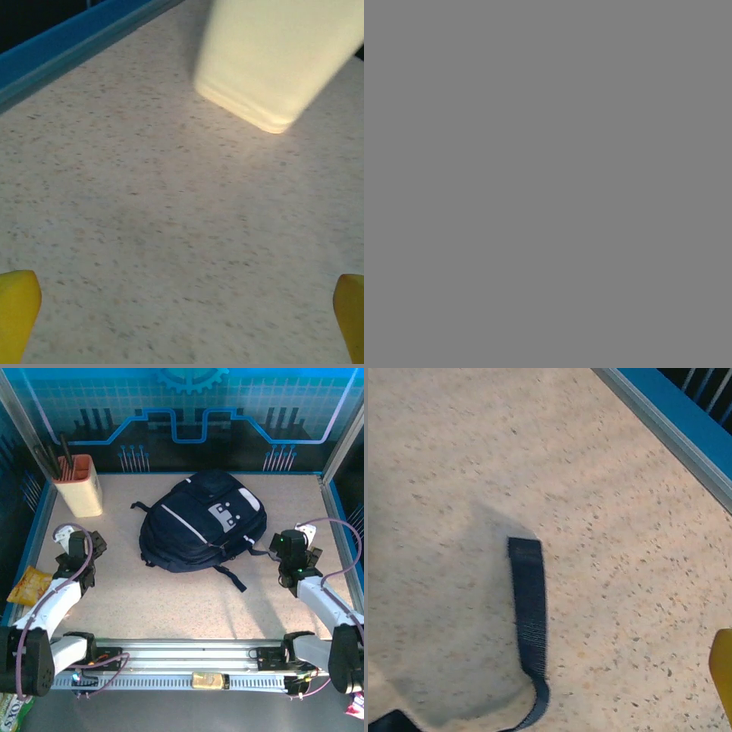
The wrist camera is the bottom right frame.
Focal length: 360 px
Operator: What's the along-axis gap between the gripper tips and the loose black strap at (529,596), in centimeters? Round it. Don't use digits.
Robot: twelve centimetres
